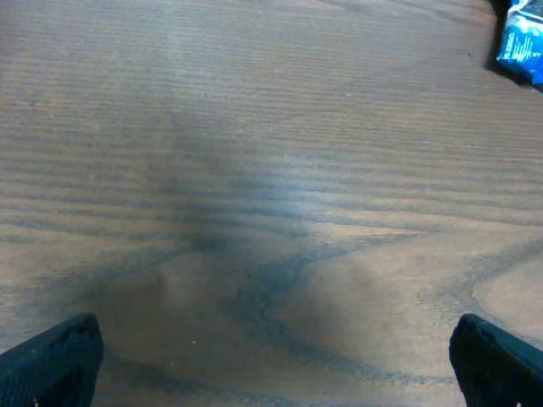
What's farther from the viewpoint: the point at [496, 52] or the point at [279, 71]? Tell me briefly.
Probably the point at [496, 52].
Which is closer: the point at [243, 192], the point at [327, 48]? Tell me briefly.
It's the point at [243, 192].
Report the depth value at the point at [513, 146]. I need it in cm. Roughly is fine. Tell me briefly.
It's 25 cm away.
